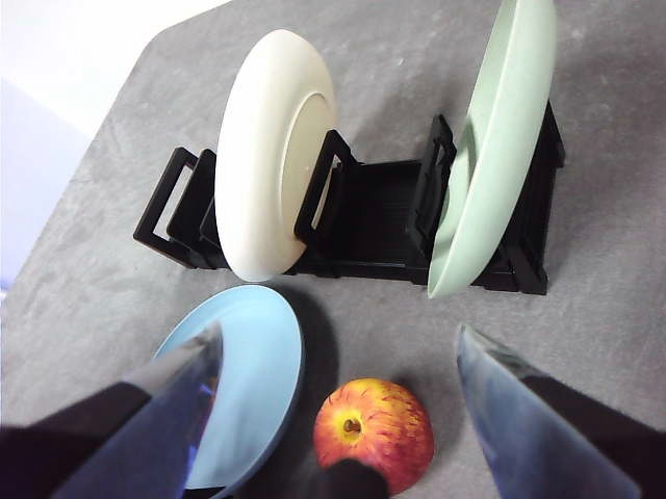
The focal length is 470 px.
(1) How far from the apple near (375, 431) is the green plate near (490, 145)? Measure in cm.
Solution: approximately 17.6 cm
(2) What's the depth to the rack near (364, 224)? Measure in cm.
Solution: approximately 44.0 cm
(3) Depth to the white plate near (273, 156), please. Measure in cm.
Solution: approximately 30.9 cm
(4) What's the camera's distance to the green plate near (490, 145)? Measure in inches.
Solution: approximately 8.1 in
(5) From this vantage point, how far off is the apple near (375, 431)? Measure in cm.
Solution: approximately 27.8 cm
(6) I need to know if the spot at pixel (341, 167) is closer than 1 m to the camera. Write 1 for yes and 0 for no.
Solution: 1
